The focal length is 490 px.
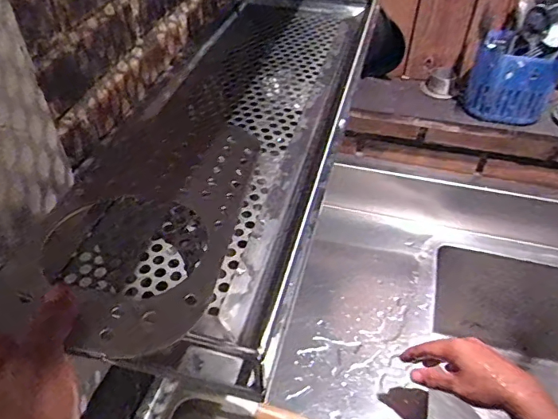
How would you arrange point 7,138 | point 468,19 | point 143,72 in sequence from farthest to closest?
point 468,19, point 143,72, point 7,138

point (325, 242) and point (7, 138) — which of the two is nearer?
point (7, 138)

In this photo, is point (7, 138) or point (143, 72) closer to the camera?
point (7, 138)

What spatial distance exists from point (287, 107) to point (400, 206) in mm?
564

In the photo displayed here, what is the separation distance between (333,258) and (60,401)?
744 millimetres

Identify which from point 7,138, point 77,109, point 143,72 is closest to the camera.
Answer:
point 7,138

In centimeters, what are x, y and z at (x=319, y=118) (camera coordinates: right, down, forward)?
(4.7, -10.6, 56.9)

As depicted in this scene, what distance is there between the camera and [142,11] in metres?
0.564

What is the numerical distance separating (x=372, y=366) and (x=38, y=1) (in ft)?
2.186

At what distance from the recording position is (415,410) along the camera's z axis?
74.1 centimetres

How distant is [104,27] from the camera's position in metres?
0.496

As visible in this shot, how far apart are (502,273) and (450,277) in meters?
0.106

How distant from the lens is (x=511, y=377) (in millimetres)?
554

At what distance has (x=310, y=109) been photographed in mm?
585

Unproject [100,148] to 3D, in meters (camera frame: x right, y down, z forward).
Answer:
(-0.188, -0.064, 0.516)

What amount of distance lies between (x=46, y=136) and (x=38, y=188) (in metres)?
0.045

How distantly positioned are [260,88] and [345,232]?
0.472 meters

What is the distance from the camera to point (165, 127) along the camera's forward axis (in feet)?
1.898

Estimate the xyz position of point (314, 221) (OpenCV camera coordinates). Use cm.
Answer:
(3.2, 1.1, 44.8)

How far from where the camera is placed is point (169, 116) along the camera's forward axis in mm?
588

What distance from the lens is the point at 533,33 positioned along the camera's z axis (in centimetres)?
79.6

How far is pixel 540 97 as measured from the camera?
863mm
